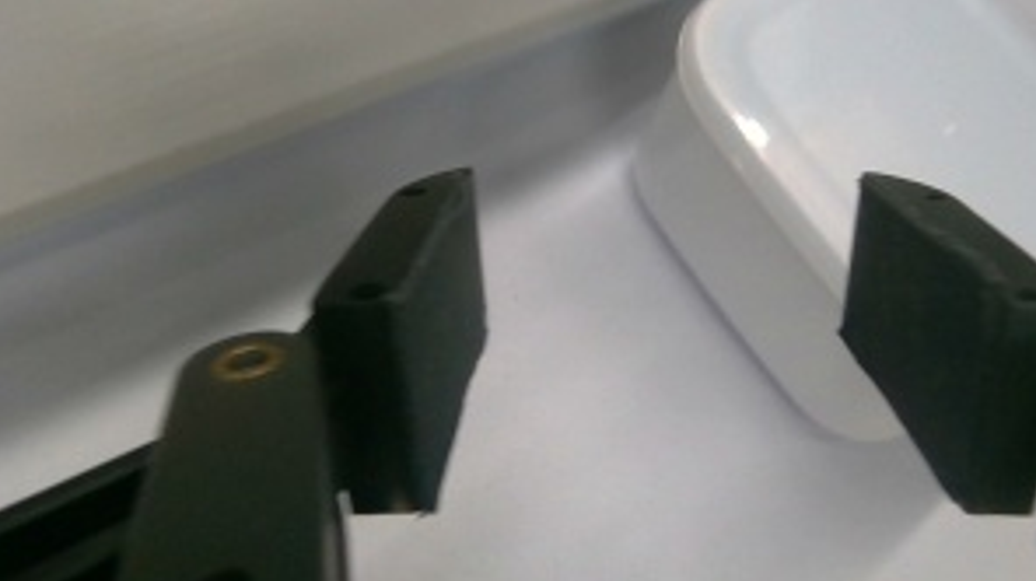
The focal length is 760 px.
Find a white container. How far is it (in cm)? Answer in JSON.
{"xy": [859, 68], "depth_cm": 19.5}
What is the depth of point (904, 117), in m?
0.192
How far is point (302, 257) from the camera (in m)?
0.196
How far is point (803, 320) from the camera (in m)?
0.190
